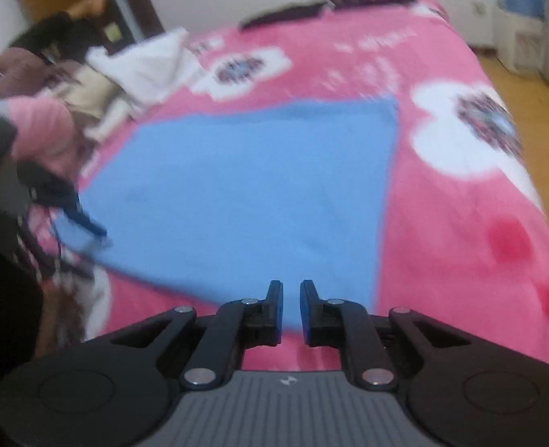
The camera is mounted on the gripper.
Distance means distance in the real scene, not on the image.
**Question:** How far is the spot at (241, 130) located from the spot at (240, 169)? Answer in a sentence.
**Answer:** The segment joining the spot at (241, 130) and the spot at (240, 169) has a length of 3.4 inches.

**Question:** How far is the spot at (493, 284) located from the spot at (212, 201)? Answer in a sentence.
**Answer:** The segment joining the spot at (493, 284) and the spot at (212, 201) has a length of 11.1 inches.

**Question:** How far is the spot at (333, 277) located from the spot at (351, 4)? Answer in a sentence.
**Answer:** The segment joining the spot at (333, 277) and the spot at (351, 4) has a length of 34.4 inches.

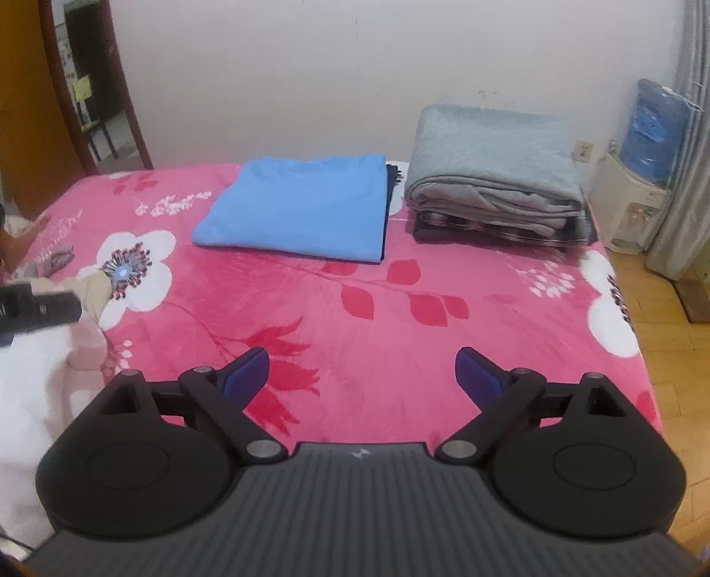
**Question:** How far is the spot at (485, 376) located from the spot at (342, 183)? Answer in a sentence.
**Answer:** The segment joining the spot at (485, 376) and the spot at (342, 183) has a length of 19.3 inches.

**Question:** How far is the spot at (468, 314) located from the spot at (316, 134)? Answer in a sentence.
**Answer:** The segment joining the spot at (468, 314) and the spot at (316, 134) has a length of 43.0 inches.

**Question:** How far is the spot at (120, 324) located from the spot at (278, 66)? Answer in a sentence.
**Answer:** The segment joining the spot at (120, 324) and the spot at (278, 66) has a length of 41.9 inches.

